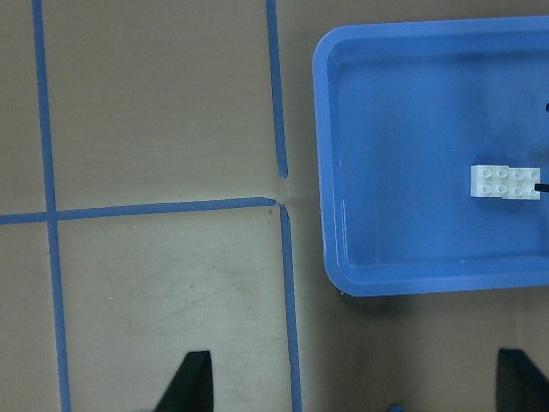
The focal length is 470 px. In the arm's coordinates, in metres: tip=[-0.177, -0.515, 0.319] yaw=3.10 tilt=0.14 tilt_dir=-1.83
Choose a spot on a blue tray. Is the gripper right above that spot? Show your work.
Blue tray: pixel (422, 100)
Spot straight below the gripper: (327, 254)
Error right in the picture ≈ 0.104 m
Error up in the picture ≈ 0.156 m
Picture right, in the arm's axes = (cos(yaw), sin(yaw)) = (cos(3.10), sin(3.10)) = (-0.999, 0.042)
Picture up, in the arm's axes = (-sin(yaw), cos(yaw)) = (-0.042, -0.999)
Move = error right · picture right + error up · picture up = 0.104 · (-0.999, 0.042) + 0.156 · (-0.042, -0.999) = (-0.110, -0.151) m
Target = tip + move = (-0.177, -0.515) + (-0.110, -0.151) = (-0.287, -0.666) m
Distance to move = √((-0.110)² + (-0.151)²) = 0.187 m
Lined up (within 0.02 m)? 0.187 ≥ 0.02, so no
